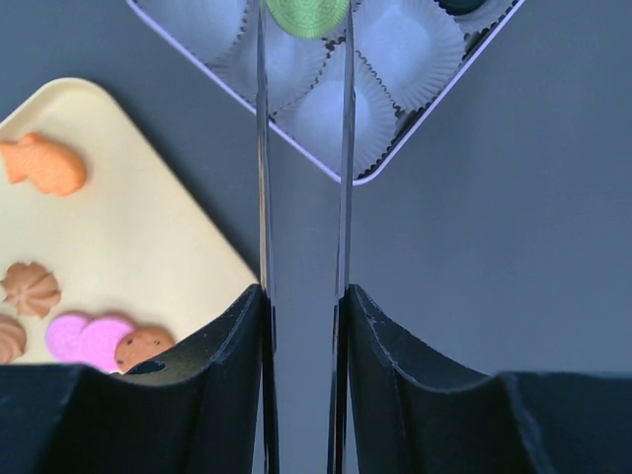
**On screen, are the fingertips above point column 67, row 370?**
Yes.

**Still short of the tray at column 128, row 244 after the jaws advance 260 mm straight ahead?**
No

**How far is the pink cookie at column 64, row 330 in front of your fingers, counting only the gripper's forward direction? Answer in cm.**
Looks like 5.7 cm.

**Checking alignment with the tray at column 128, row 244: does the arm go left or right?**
Easy: left.

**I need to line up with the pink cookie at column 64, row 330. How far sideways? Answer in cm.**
Roughly 19.1 cm to the left for the pink cookie at column 64, row 330.

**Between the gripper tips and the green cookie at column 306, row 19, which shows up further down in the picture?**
The gripper tips are further down in the picture.

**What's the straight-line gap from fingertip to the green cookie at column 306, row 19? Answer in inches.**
Approximately 5.5 in.

